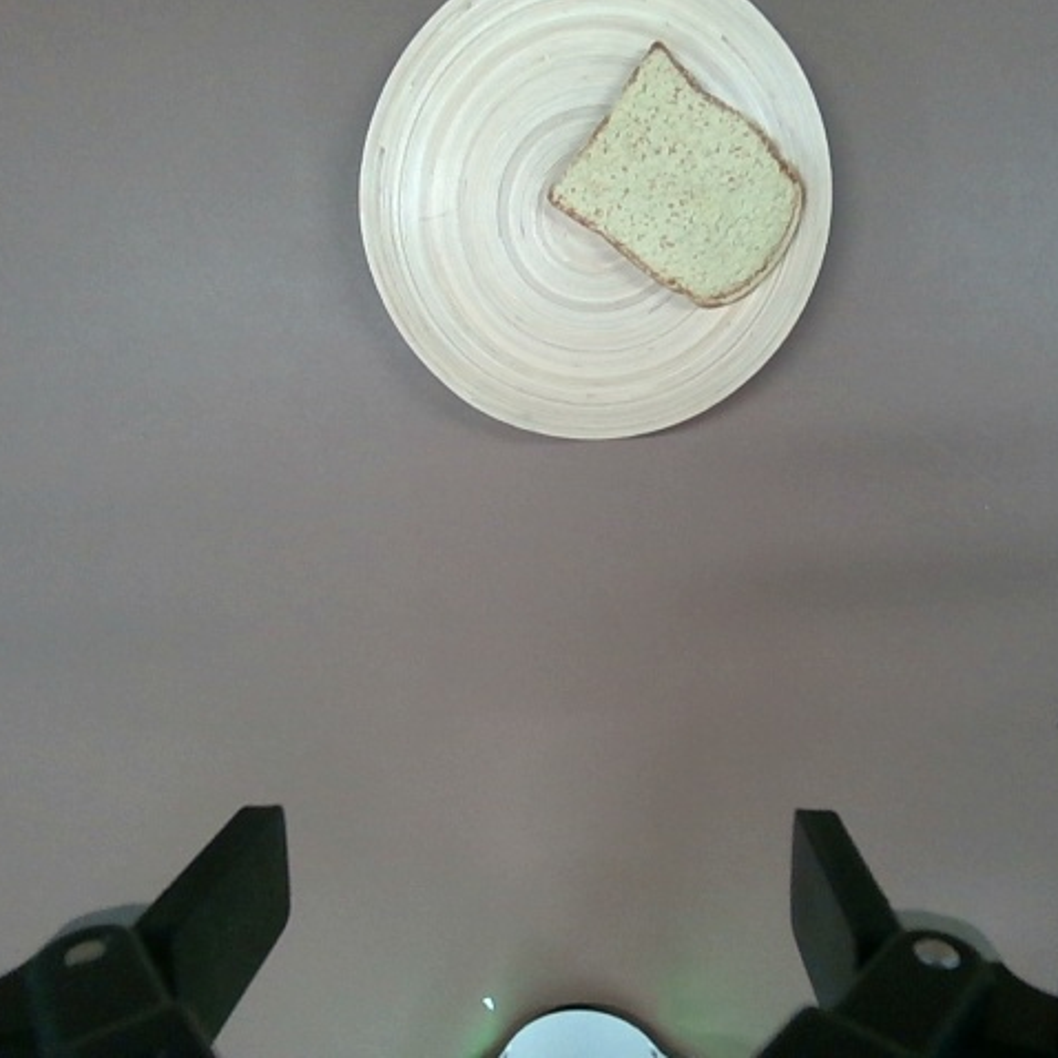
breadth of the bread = 5.6in.
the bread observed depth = 21.5in.
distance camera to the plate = 22.8in.
